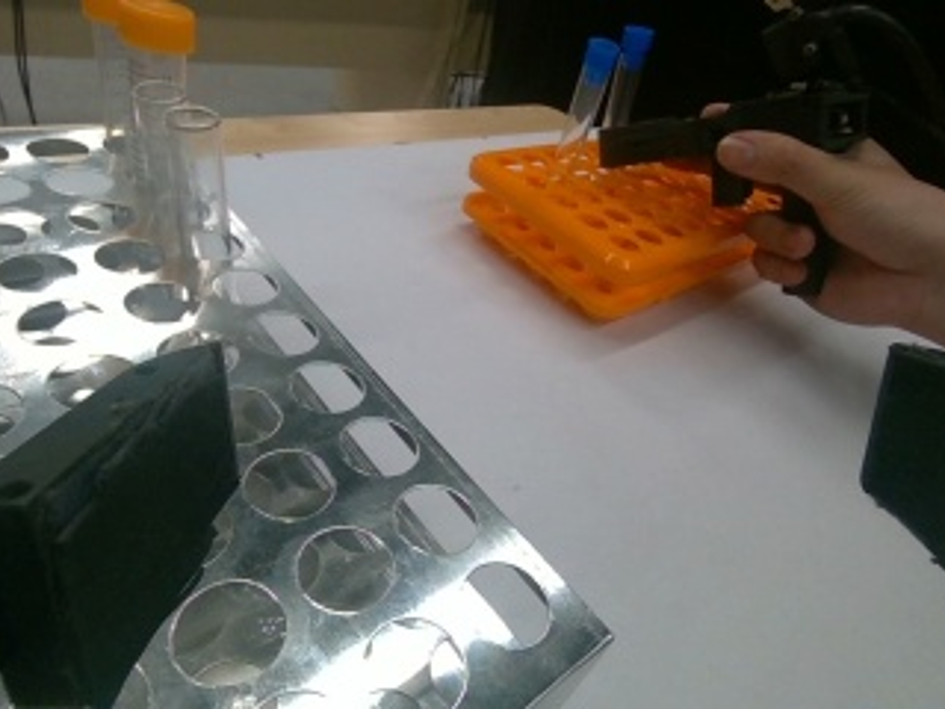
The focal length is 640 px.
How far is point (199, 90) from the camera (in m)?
1.927
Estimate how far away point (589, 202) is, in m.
0.362
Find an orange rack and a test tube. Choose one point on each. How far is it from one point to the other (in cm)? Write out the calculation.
Orange rack: at (621, 234), depth ≈ 34.1 cm
Test tube: at (636, 39), depth ≈ 36.0 cm
Difference across the image ≈ 11.5 cm
Depth difference = 36.0 − 34.1 = 1.9 cm
Distance = √(difference across the image² + depth difference²) = √(11.5² + 1.9²) = 11.7 cm
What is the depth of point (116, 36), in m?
0.200
